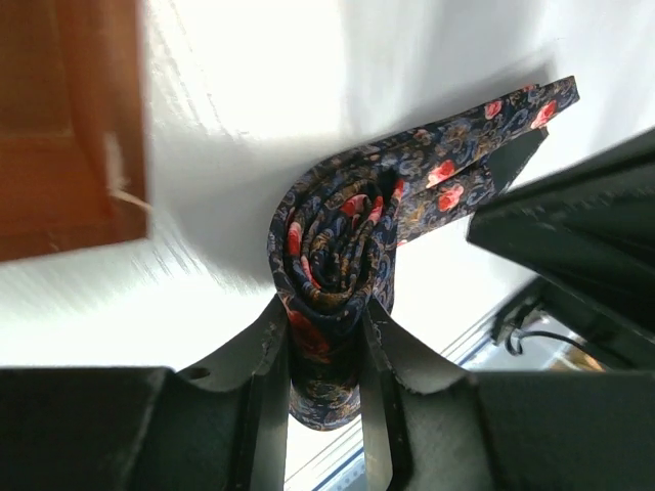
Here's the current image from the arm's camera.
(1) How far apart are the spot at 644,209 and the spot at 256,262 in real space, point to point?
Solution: I'd say 0.138m.
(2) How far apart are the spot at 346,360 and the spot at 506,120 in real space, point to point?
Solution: I'd say 0.154m.
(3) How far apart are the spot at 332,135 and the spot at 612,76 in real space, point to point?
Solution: I'd say 0.255m.
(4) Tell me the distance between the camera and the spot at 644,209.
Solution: It's roughly 0.122m from the lens.
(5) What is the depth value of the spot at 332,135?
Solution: Estimated at 0.156m.
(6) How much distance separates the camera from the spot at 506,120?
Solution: Close to 0.203m.
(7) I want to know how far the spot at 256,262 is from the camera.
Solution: Estimated at 0.168m.
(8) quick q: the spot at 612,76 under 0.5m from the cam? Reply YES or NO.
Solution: YES
